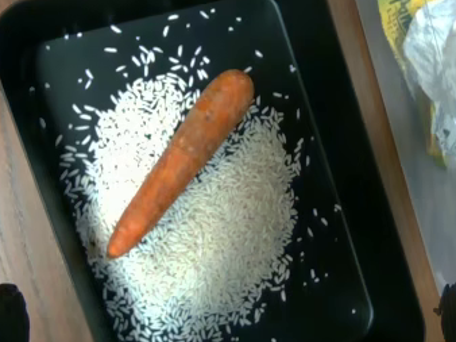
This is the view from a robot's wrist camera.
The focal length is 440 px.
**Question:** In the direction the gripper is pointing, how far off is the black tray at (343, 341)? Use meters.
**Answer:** 0.143 meters.

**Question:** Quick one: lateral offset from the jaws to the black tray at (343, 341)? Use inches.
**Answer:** Right 3.1 inches.

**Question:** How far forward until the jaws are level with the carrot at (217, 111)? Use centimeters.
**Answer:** 16.5 centimeters.

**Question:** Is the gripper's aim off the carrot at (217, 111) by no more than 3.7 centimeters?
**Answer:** Yes.

